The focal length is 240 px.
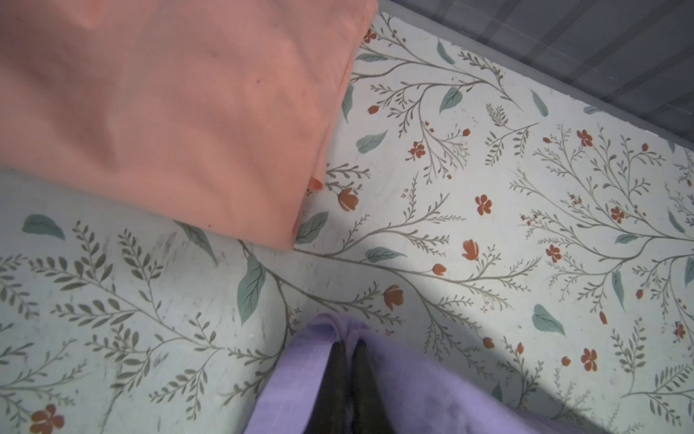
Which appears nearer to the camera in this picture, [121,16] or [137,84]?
[137,84]

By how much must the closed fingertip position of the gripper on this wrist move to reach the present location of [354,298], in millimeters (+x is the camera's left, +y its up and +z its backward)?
(-6, -2, -76)

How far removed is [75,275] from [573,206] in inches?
14.95

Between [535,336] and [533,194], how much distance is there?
111 mm

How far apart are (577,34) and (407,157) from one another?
22.4 cm

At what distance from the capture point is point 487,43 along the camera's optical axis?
0.273m

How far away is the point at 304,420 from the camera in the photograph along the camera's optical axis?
13.9 cm

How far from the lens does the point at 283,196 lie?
13.7 cm

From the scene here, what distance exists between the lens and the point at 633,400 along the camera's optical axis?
19.6cm

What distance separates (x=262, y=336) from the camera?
0.154 metres

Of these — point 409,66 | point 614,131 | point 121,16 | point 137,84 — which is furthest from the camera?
point 614,131

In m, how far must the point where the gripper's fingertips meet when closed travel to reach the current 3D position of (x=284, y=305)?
0.078

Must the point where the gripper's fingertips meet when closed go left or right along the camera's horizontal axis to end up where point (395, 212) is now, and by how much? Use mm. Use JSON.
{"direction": "right", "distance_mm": 38}

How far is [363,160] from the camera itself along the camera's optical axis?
0.634 ft

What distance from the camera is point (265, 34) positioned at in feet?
0.489

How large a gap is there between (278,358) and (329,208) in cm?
9.8

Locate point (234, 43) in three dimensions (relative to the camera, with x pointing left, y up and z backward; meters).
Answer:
(0.066, 0.095, -0.143)

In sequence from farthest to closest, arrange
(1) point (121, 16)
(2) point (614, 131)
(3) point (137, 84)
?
(2) point (614, 131) > (1) point (121, 16) > (3) point (137, 84)

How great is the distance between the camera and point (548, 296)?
200 millimetres

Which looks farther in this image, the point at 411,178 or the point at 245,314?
the point at 411,178

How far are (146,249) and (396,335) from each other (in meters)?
0.171

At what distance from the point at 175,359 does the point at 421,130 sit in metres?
0.231

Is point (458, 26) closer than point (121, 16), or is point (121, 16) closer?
point (121, 16)

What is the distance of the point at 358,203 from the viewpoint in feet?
0.606

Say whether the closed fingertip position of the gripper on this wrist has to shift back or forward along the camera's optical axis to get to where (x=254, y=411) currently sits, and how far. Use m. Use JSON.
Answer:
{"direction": "forward", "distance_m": 0.042}

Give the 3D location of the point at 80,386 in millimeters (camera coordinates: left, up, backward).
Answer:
(145, -86, -132)

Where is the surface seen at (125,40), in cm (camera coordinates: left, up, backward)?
(14.0, 10.4, -15.4)
